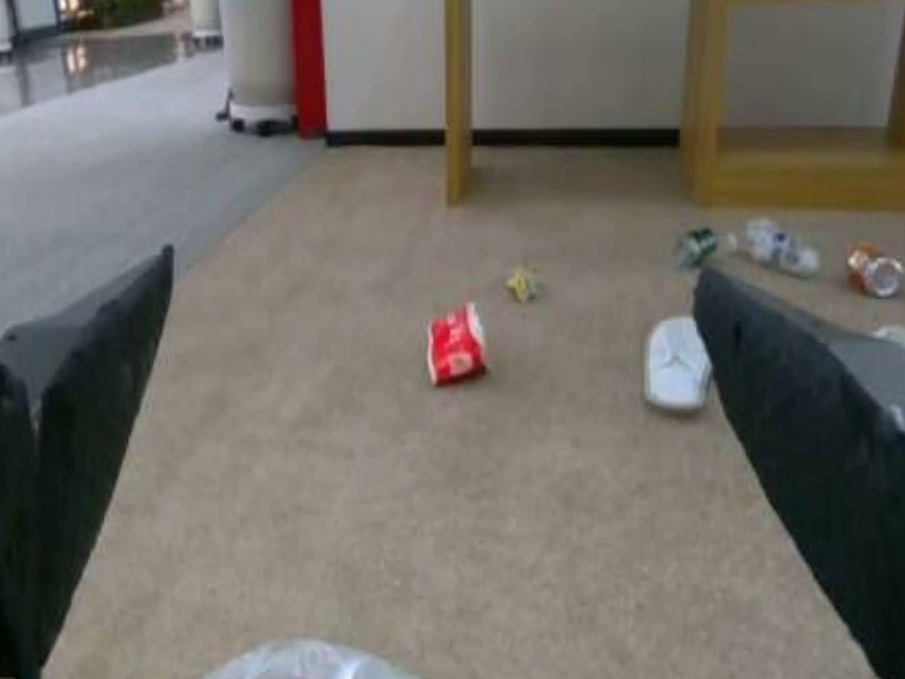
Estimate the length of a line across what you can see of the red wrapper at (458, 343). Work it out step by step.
Physical size ≈ 9.4 cm
Endpoints: (426, 352), (482, 338)
Size in the image = √((482 − 426)² + (352 − 338)²) = 58 px
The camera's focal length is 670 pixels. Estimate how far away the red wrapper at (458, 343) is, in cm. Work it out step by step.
Distance = focal length × physical size / size in the image = 670 × 9.4 / 58 = 108.6 cm
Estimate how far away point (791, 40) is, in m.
2.06
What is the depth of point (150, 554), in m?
0.80
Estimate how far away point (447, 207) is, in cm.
182.8
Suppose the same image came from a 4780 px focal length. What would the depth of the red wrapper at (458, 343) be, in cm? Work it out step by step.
Distance = focal length × physical size / size in the image = 4780 × 9.4 / 58 = 774.7 cm
